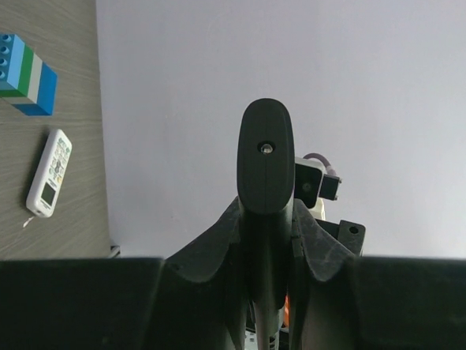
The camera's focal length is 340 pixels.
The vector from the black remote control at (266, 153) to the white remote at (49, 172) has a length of 0.512 m.
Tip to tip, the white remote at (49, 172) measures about 0.135 m.
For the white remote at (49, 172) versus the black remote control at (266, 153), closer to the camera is the black remote control.
